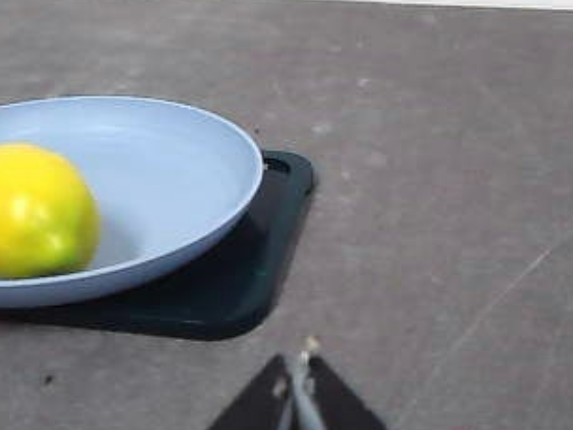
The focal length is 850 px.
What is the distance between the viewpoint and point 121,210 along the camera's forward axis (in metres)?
0.430

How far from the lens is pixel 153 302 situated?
36.6 cm

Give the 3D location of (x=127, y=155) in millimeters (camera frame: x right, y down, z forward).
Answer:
(-88, -33, 471)

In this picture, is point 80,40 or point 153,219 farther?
point 80,40

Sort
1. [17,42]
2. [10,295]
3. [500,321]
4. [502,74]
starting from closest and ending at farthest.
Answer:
[10,295] < [500,321] < [502,74] < [17,42]

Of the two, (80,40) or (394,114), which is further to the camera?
(80,40)

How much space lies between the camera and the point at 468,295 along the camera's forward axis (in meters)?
0.378

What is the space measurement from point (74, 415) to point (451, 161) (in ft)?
0.886

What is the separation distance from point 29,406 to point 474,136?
1.035ft

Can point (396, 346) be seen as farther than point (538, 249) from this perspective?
No

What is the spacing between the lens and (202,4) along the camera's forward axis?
76.9cm

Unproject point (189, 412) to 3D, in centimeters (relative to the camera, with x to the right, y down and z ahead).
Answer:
(-3.6, 7.3, 31.7)

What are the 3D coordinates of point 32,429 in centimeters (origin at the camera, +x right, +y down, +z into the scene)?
(-9.2, 7.8, 31.0)

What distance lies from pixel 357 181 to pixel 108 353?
0.184 m

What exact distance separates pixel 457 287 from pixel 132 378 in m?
0.149

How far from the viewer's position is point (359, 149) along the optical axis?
1.665 ft

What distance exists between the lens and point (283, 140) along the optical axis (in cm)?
52.0

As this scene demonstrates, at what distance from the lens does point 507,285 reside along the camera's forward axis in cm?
38.3

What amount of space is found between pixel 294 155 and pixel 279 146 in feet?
0.115

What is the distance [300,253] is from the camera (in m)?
0.410

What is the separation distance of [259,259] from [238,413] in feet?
0.944

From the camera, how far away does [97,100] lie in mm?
495

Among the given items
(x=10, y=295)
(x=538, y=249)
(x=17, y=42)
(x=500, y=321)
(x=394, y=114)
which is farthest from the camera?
(x=17, y=42)
